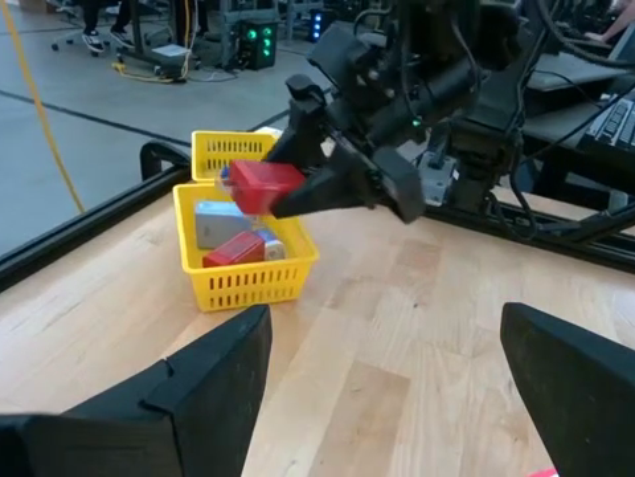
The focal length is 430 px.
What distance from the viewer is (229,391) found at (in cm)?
7.9

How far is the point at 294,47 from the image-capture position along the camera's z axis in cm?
571.7

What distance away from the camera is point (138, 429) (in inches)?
2.09

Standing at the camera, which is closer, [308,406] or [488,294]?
[308,406]

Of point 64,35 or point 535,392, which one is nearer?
point 535,392

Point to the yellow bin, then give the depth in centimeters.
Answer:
[242, 277], 36.0 centimeters

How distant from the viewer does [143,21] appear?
4512 mm

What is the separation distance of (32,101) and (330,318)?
142.74 inches

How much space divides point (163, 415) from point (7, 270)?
0.412 m

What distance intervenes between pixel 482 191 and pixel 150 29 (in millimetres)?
4899

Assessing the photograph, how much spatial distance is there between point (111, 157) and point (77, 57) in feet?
8.126

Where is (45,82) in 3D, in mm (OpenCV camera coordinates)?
(-2206, -1265, 3622)

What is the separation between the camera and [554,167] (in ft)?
2.454

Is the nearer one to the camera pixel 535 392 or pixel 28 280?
pixel 535 392

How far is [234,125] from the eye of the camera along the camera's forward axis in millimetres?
3258

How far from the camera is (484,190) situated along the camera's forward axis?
0.544m

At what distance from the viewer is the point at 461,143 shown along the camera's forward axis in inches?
20.53

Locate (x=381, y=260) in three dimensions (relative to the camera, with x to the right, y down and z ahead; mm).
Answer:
(73, 25, 477)
